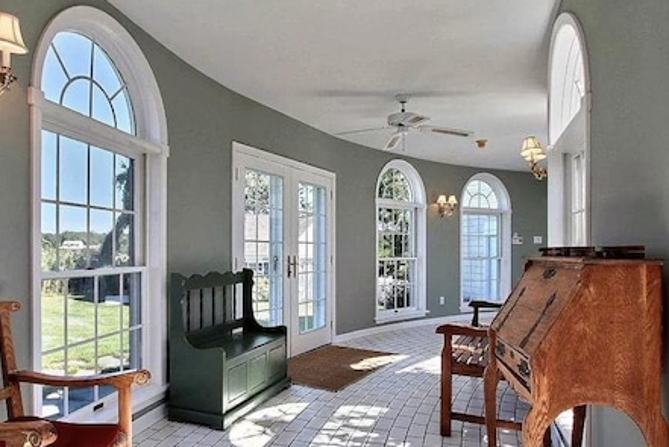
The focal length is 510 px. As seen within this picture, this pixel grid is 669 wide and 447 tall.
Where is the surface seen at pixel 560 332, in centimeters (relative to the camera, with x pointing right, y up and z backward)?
(73, -36, -170)

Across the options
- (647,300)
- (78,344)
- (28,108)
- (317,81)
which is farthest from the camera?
(317,81)

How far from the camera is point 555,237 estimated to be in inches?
138

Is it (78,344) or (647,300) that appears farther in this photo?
(78,344)

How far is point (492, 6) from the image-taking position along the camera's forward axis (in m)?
3.10

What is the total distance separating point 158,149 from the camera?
3.40 m

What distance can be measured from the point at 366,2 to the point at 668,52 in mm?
1673

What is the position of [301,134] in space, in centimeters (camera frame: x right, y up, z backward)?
(-39, 102, -584)

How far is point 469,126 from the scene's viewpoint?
241 inches

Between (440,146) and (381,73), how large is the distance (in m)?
3.10

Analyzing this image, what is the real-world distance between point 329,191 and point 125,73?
3.44m

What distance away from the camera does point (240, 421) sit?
3.40 m

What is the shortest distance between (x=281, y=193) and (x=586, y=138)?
3405 mm

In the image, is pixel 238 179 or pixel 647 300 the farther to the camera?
pixel 238 179

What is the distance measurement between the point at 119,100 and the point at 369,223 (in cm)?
452

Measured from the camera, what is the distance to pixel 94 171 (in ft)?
9.64

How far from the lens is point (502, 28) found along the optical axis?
3.39 m

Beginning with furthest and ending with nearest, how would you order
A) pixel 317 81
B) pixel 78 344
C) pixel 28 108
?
pixel 317 81 → pixel 78 344 → pixel 28 108

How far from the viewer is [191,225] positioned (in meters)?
3.91

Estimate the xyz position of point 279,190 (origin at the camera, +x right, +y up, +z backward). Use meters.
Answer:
(-0.59, 0.35, -5.43)

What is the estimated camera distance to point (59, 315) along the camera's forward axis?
2.61 meters

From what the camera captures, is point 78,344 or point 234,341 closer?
point 78,344

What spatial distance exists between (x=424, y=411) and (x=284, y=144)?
121 inches
